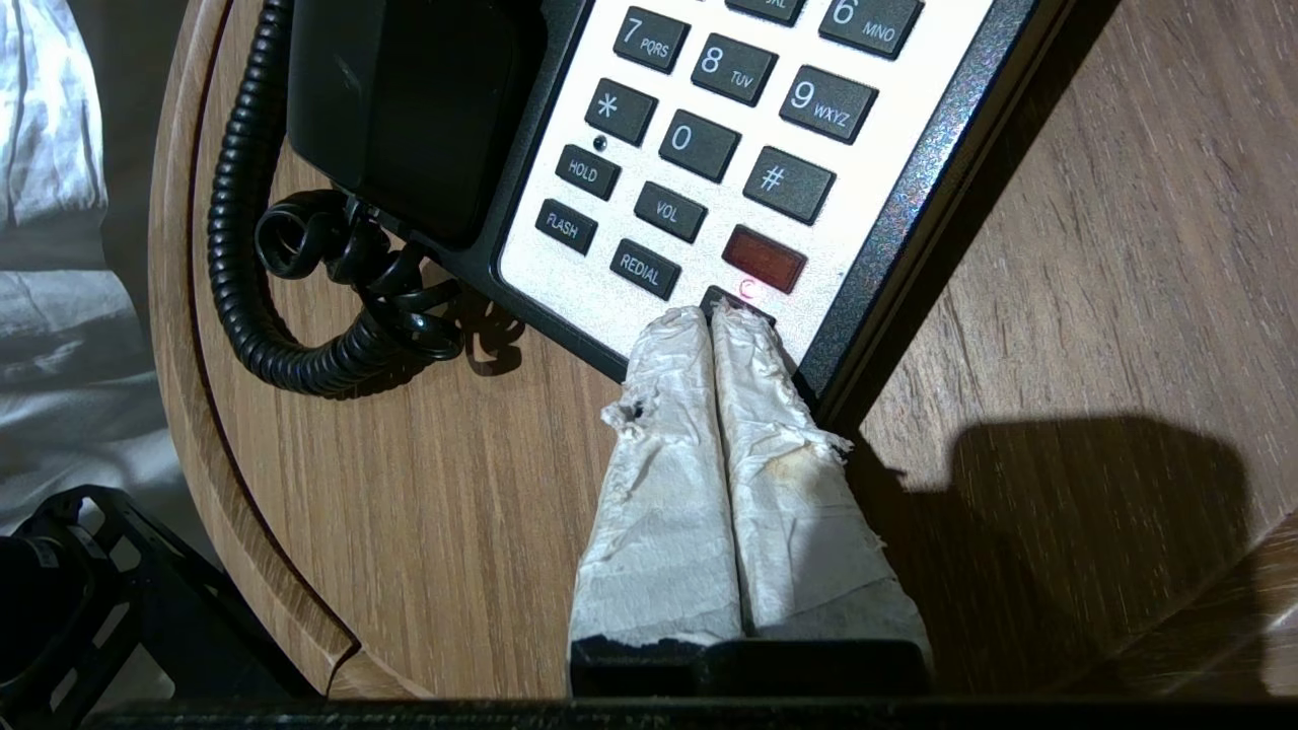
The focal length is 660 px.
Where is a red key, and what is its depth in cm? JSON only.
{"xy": [763, 257], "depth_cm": 11.8}
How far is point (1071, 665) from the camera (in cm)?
12.4
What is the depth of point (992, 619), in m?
0.13
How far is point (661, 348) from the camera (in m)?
0.11
